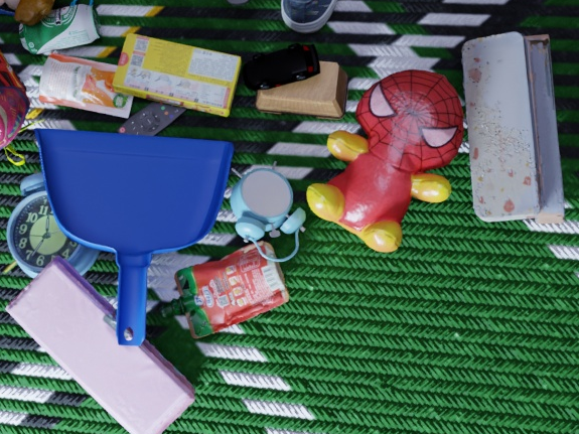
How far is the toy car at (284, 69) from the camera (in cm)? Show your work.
Opposite edges: (240, 77), (318, 57)
True span: about 9.5 cm
Span in the image = sqrt((318 - 240)^2 + (77 - 57)^2) = 81 px
Focal length: about 920 px
Depth = focal length * true span / span in the image = 920 * 9.5 / 81 = 107.9 cm
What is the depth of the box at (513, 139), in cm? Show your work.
Opposite edges: (504, 33), (520, 219)
True span: about 21.6 cm
Span in the image = sqrt((520 - 504)^2 + (219 - 33)^2) = 187 px
Depth = focal length * true span / span in the image = 920 * 21.6 / 187 = 106.3 cm
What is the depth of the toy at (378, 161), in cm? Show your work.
Opposite edges: (443, 75), (322, 219)
True span: about 21.9 cm
Span in the image = sqrt((443 - 322)^2 + (219 - 75)^2) = 188 px
Depth = focal length * true span / span in the image = 920 * 21.9 / 188 = 107.2 cm
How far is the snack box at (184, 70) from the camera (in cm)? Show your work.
Opposite edges: (118, 59), (236, 85)
True span: about 15.3 cm
Span in the image = sqrt((236 - 118)^2 + (85 - 59)^2) = 121 px
Depth = focal length * true span / span in the image = 920 * 15.3 / 121 = 116.3 cm
